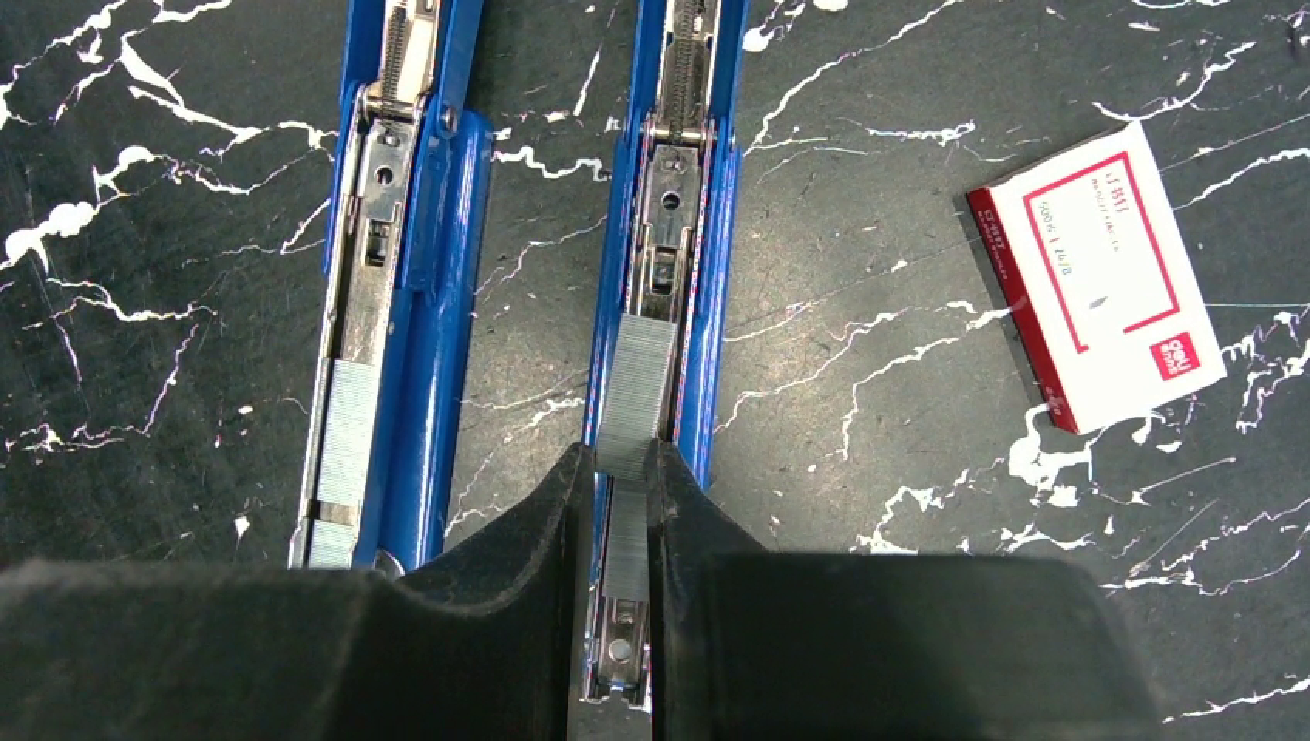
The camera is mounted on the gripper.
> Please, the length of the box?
2.7 inches
